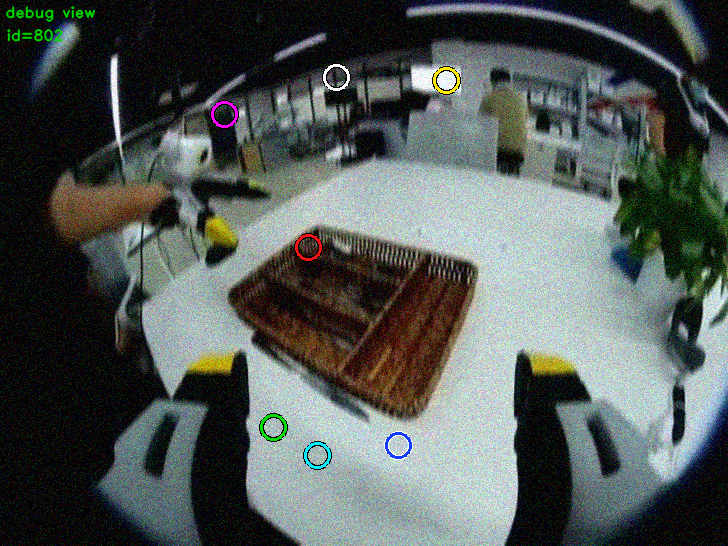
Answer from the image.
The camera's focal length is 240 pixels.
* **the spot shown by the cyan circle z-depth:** 19.1 cm
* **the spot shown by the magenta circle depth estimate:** 473.6 cm
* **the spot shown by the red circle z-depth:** 51.0 cm
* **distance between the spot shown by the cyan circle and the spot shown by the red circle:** 40.6 cm
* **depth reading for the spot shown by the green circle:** 21.8 cm
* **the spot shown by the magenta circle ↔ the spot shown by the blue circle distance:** 728.8 cm
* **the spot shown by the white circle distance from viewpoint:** 480.0 cm
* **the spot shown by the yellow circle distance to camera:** 238.9 cm
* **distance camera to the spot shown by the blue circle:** 19.9 cm
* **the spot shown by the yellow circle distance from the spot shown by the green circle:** 341.1 cm
